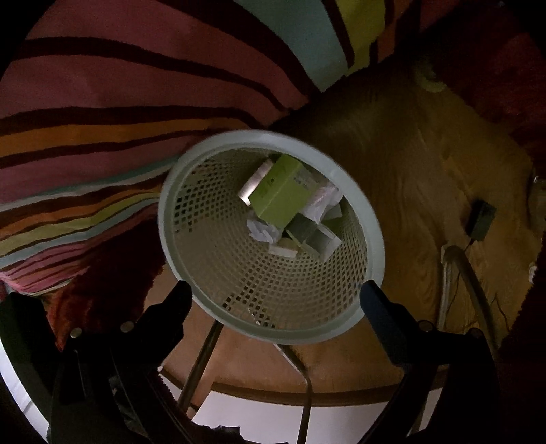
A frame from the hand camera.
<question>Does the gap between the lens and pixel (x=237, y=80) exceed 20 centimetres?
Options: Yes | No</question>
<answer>No</answer>
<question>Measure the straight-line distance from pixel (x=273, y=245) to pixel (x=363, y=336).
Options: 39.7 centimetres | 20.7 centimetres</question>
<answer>39.7 centimetres</answer>
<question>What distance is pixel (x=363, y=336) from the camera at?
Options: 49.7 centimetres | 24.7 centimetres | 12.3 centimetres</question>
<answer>49.7 centimetres</answer>
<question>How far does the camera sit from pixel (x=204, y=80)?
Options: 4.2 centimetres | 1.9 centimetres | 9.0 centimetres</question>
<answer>9.0 centimetres</answer>
